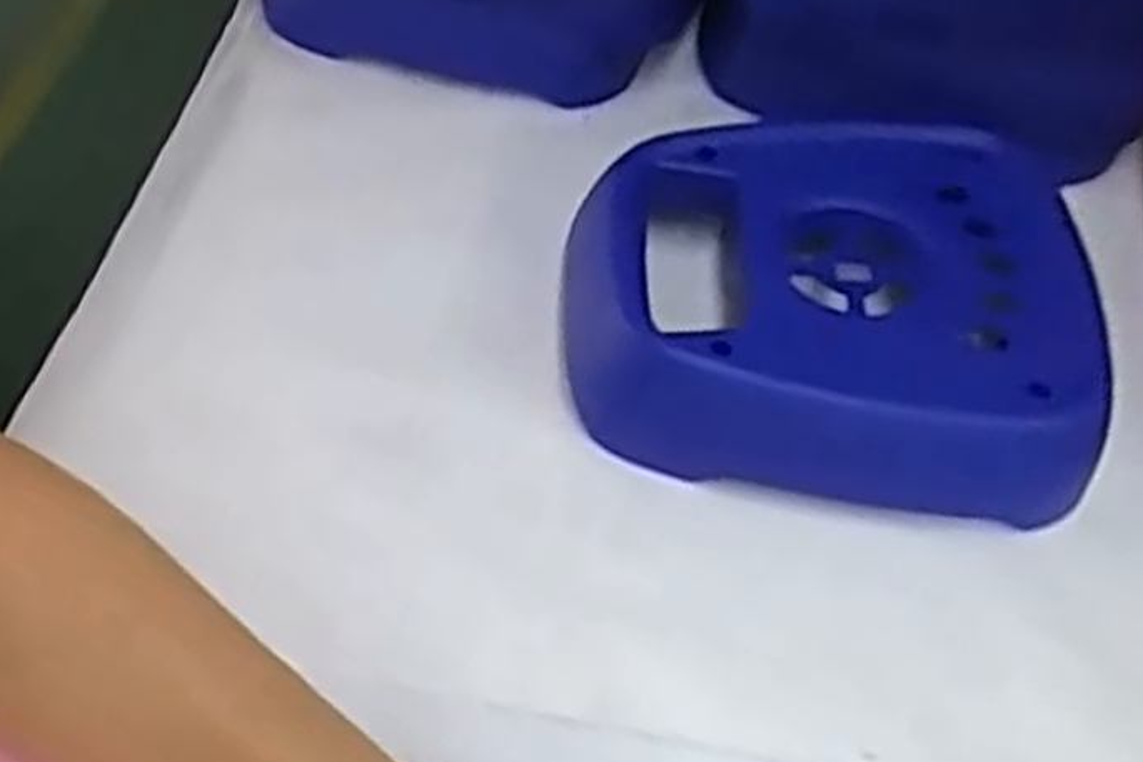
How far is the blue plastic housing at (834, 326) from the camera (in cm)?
46.3
